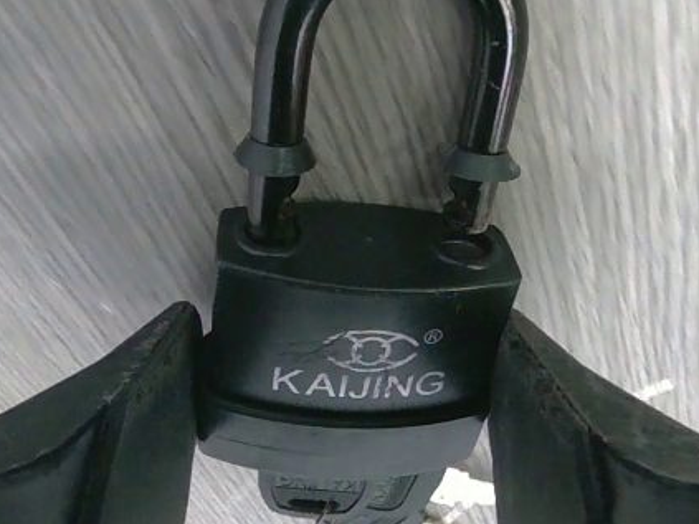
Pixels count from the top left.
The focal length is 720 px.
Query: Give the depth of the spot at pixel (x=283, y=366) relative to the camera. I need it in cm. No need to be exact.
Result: It's about 12 centimeters away.
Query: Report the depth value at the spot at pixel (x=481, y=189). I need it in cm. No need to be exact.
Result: The camera is 12 centimeters from the spot at pixel (x=481, y=189).
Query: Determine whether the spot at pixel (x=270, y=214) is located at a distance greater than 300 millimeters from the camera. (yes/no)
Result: No.
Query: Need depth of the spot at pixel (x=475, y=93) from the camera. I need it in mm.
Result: The spot at pixel (x=475, y=93) sits about 112 millimeters away.
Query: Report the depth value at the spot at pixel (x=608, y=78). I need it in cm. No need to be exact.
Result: I'd estimate 12 centimeters.
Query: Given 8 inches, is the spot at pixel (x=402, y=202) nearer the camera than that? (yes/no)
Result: Yes.
